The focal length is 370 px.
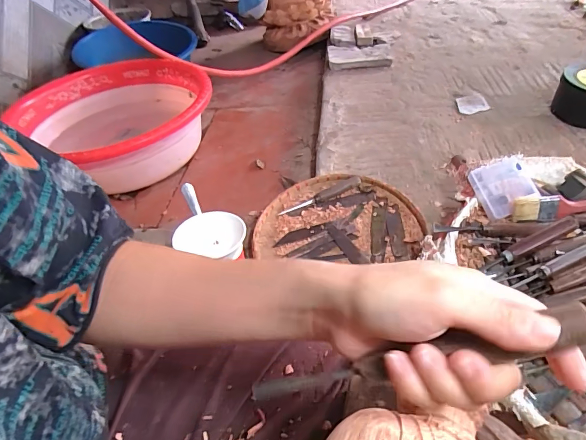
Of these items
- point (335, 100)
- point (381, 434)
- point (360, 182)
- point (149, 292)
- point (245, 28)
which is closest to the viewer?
point (381, 434)

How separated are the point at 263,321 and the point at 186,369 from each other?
0.623 ft

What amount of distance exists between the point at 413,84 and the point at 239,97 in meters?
0.537

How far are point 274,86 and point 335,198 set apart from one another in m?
0.667

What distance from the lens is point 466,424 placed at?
0.240 metres

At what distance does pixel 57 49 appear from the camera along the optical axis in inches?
53.28

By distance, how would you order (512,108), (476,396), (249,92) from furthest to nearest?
(249,92) > (512,108) > (476,396)

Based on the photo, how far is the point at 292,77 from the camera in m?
1.265

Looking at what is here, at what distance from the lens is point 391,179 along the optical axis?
0.757m

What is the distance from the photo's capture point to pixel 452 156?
2.491 ft

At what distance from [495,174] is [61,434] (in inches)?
24.14

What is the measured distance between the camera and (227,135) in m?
1.042

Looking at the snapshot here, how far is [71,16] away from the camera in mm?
1401

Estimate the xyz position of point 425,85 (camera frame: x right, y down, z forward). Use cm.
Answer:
(35.9, -36.5, 96.1)

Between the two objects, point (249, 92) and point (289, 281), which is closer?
point (289, 281)

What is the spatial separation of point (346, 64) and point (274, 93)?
0.808 ft

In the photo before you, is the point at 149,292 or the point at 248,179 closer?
the point at 149,292

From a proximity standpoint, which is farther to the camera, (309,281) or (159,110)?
(159,110)

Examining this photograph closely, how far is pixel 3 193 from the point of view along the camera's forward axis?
22.4 centimetres

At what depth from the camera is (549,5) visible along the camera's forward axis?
1253 mm

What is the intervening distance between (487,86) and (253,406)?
3.071 ft

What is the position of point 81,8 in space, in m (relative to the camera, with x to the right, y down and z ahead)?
(-0.810, -0.819, 1.456)

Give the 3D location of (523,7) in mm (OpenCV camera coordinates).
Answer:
(838, -772, 1245)
